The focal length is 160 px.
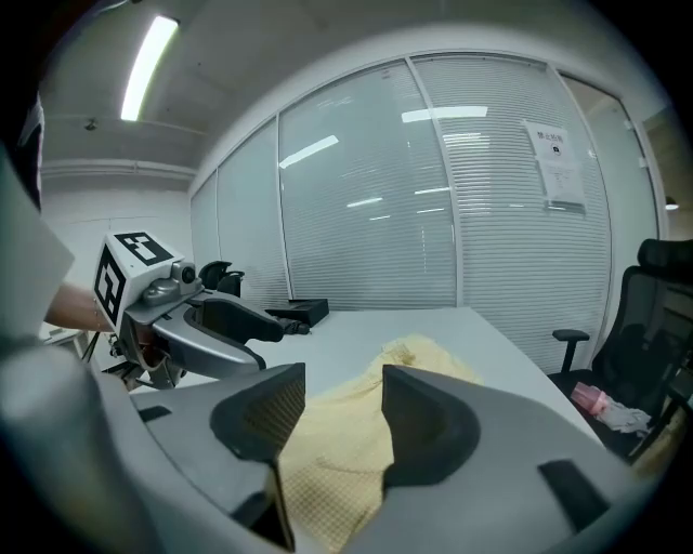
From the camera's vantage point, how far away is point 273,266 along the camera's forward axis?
1.196 metres

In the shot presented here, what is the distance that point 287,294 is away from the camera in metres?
1.183

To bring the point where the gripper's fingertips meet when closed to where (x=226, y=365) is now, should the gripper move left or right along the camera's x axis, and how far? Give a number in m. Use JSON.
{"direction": "left", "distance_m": 0.084}

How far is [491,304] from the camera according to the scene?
2.145 ft

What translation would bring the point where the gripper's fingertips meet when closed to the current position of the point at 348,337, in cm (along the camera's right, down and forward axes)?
(1.0, 14.4, 45.7)

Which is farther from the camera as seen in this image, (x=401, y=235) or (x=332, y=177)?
(x=332, y=177)

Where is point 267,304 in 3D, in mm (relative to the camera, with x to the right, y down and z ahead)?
(-672, 196, 1302)

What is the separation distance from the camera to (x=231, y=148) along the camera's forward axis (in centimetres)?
124.5

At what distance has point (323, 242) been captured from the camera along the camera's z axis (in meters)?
0.982

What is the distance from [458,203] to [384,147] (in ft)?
1.610

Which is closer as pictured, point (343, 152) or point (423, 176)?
point (423, 176)

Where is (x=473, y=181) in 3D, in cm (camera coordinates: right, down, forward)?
(60.7, -48.3, 59.7)

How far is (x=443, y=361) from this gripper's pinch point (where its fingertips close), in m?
0.335

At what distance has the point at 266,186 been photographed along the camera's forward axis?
1.106m

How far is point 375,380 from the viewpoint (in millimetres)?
308

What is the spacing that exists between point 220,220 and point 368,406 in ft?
6.796

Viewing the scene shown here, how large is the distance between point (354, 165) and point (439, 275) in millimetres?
760

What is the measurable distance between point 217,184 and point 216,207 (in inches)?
10.96

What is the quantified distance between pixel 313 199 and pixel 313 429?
42.45 inches

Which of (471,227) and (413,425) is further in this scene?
(471,227)

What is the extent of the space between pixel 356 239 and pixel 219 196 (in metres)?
1.729

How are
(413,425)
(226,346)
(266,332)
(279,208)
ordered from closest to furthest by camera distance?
(413,425) → (226,346) → (266,332) → (279,208)

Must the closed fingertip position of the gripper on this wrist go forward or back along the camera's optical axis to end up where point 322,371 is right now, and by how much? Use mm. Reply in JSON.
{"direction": "forward", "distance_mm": 275}

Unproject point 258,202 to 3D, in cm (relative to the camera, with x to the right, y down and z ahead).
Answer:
(-72.9, -64.5, 116.9)

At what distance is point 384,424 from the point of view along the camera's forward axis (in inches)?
7.65

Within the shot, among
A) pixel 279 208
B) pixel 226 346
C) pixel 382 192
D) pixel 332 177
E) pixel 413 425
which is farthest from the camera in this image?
pixel 279 208

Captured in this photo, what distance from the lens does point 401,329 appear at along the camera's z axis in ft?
1.873
